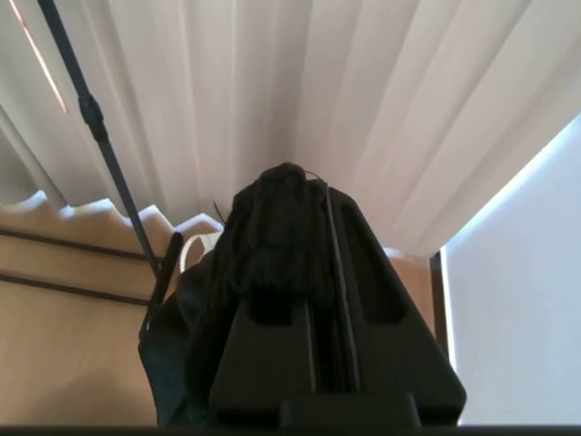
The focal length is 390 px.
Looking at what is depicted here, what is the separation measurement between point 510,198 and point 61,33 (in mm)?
1121

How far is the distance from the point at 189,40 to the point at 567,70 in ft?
2.645

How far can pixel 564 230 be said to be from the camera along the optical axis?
0.895 m

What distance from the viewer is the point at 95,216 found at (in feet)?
4.921

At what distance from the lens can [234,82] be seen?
910 millimetres

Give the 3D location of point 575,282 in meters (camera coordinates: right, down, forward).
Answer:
(0.602, 0.137, 0.840)

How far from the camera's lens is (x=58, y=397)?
1.164 m

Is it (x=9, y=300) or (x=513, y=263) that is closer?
(x=513, y=263)

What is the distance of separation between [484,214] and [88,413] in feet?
4.398

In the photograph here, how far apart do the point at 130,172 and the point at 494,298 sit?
119.3cm

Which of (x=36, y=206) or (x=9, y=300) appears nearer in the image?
(x=9, y=300)

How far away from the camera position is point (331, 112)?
38.29 inches

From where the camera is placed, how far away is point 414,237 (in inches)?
57.20

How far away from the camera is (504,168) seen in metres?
1.061

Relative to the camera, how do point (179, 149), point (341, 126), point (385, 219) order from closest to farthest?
point (341, 126)
point (179, 149)
point (385, 219)

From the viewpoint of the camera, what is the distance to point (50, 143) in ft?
3.863

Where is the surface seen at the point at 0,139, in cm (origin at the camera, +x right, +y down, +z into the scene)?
(-92.3, -24.9, 122.5)

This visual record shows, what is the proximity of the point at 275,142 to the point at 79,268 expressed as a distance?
2.795ft

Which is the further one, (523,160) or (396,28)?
(523,160)

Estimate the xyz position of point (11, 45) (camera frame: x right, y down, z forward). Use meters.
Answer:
(-0.660, -0.409, 0.910)

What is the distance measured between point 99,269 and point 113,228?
172mm

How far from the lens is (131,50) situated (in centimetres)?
86.1

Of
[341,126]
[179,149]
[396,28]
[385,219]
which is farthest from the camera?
[385,219]
